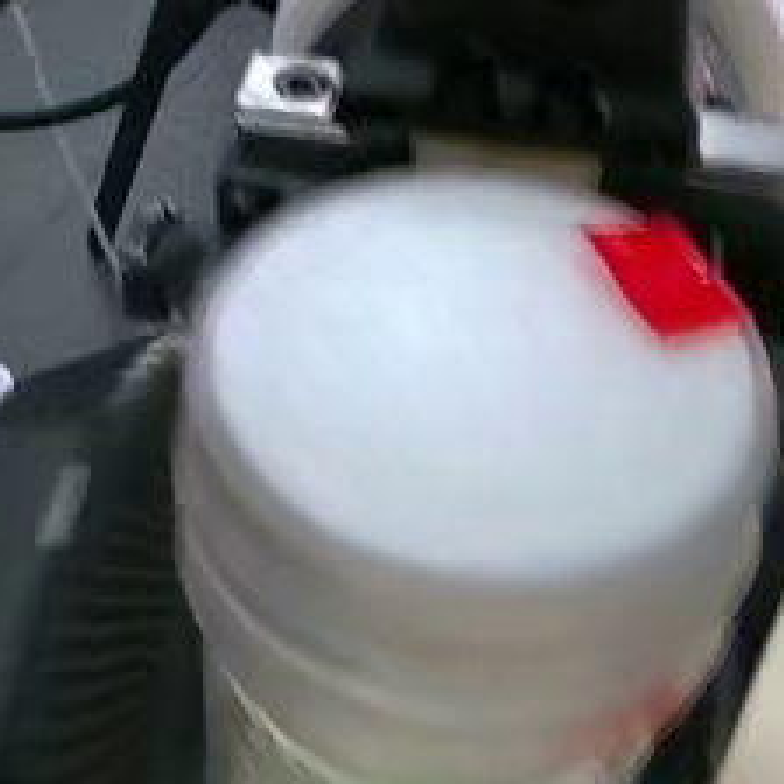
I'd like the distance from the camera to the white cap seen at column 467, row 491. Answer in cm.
Somewhere near 8.3 cm.
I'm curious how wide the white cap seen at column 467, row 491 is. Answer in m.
Around 0.038 m across.
